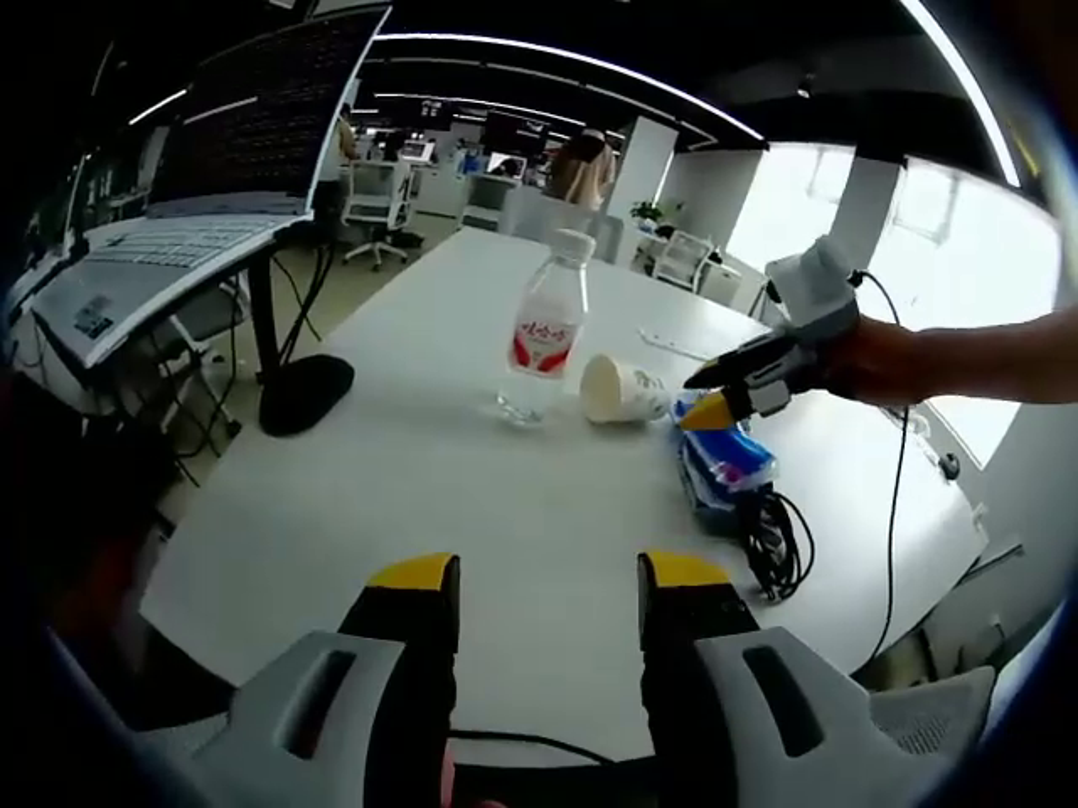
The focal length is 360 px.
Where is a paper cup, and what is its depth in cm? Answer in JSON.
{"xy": [619, 394], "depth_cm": 32.7}
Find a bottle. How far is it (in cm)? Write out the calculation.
Location: (551, 312)
Edges: (517, 316), (576, 336)
Size in pixels = sqrt((576 - 517)**2 + (336 - 316)**2) = 62 px
True size ~ 4.9 cm
Distance from the camera = focal length * true size / size in pixels = 360 * 4.9 / 62 = 28.5 cm
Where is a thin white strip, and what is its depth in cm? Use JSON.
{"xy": [743, 127], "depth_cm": 306.5}
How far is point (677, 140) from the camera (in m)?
4.778
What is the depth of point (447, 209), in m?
4.435
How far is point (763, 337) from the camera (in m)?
0.293
